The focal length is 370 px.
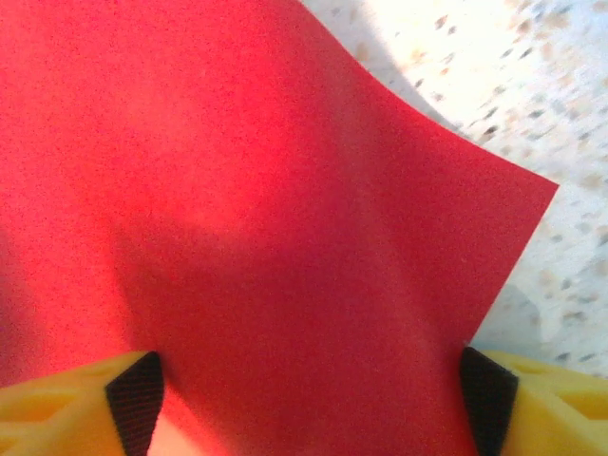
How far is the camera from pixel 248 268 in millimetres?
96

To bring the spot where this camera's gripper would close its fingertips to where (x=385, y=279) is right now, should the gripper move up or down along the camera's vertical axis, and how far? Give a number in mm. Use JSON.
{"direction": "up", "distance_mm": 23}

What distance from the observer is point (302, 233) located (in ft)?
0.305

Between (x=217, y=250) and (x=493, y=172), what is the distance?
71mm

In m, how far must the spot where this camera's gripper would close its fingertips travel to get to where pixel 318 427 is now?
0.018

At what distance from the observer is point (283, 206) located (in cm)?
9.3

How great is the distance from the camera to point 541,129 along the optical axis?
0.087 meters

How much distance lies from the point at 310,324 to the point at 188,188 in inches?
1.85

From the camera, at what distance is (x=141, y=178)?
0.321 feet

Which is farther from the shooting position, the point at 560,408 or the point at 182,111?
the point at 182,111

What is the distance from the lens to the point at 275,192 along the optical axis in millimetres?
93

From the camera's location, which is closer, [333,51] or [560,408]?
[560,408]

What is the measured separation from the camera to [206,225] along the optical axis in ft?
0.316

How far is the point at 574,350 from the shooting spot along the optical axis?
3.53 inches

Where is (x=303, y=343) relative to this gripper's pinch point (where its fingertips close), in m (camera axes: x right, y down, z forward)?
(-0.002, -0.006, 0.003)

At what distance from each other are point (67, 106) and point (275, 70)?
0.057m

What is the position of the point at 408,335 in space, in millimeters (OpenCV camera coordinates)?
(26, 26, 92)

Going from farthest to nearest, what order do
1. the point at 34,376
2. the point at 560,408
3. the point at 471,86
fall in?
1. the point at 34,376
2. the point at 471,86
3. the point at 560,408

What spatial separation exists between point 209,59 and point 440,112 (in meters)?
0.058

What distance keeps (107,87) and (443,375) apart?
113mm

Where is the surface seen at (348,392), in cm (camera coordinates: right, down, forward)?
(1.1, 4.1, 9.5)

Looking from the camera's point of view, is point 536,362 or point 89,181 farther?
point 89,181

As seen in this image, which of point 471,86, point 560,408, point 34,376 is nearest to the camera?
point 560,408

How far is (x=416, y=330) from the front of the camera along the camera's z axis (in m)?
0.091

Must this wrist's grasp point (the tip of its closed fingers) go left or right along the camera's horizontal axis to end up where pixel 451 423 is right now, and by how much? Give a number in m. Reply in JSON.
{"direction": "right", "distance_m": 0.035}

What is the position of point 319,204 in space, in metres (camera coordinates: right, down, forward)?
(0.003, -0.007, 0.091)

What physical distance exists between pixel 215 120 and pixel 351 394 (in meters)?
0.078
